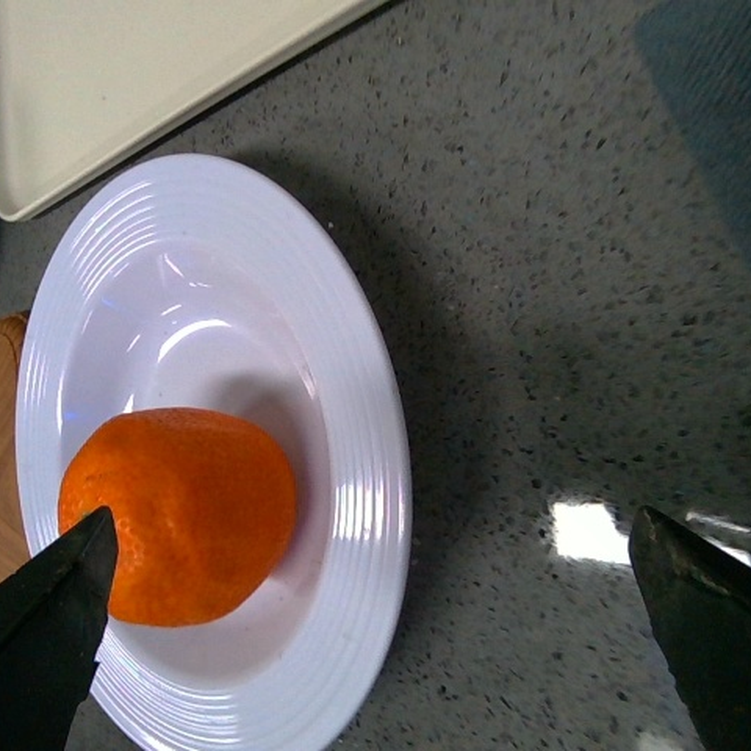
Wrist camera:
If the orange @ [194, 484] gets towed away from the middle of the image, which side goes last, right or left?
right

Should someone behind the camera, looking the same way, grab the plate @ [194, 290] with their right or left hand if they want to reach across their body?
right

